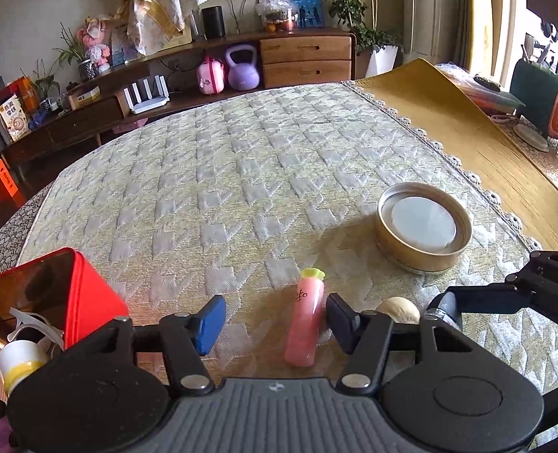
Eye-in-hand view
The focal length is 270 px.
Pixel (373,17) is farther from the camera than the quilted table cover at pixel (242,167) by 35.0 inches.
Ranking pixel (287,47) and pixel (487,143) by depth, the farther comes out as pixel (287,47).
The camera sees pixel (357,255) at a depth of 7.5 inches.
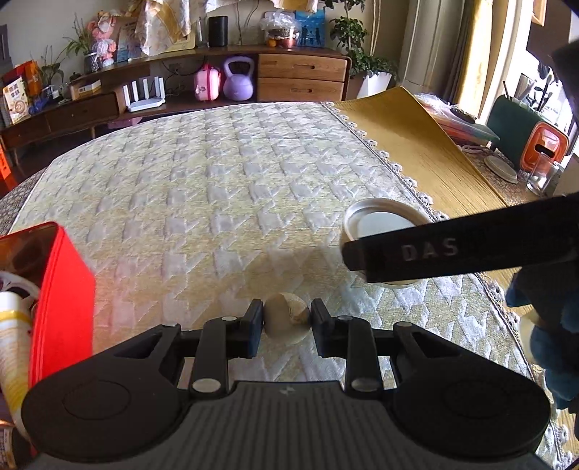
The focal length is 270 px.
Ranking pixel (387,463) and the red box at pixel (62,300) by depth, the farther comes out as the red box at pixel (62,300).
The camera sees pixel (252,122) at a depth of 15.8 inches.
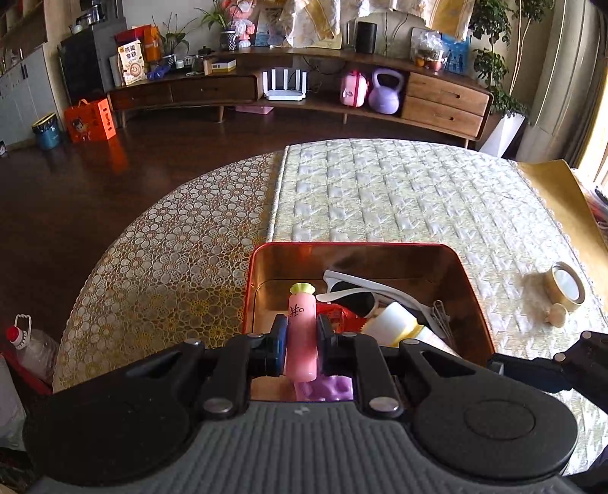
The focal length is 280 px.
Ranking the whisk at pixel (442,317) and the pink tube at pixel (301,334) by depth, the farther comes out as the whisk.
The camera sees the red tin at pixel (469,294) at a depth of 8.1 inches.
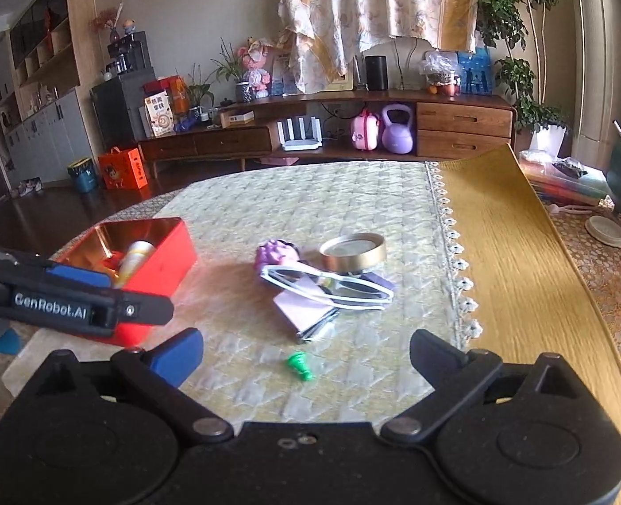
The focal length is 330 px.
The camera sees the white-and-yellow bottle at pixel (136,256) at a depth of 14.8 inches.
